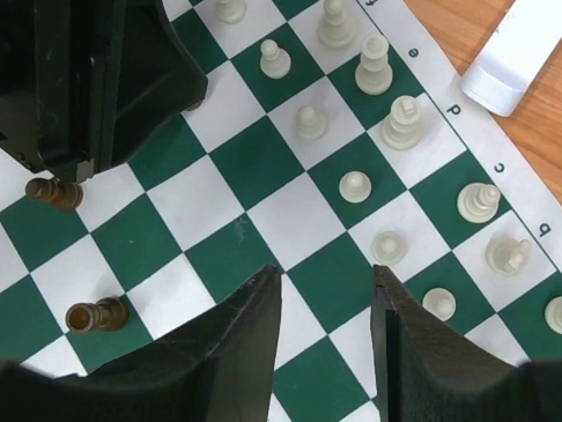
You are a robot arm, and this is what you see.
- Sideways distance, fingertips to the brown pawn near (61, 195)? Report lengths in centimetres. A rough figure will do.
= left by 13
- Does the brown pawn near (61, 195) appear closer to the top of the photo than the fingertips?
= yes
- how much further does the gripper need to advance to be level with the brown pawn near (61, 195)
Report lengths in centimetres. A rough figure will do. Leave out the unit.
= 8
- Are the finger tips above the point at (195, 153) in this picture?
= no
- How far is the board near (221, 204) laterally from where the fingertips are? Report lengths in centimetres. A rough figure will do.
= left by 6
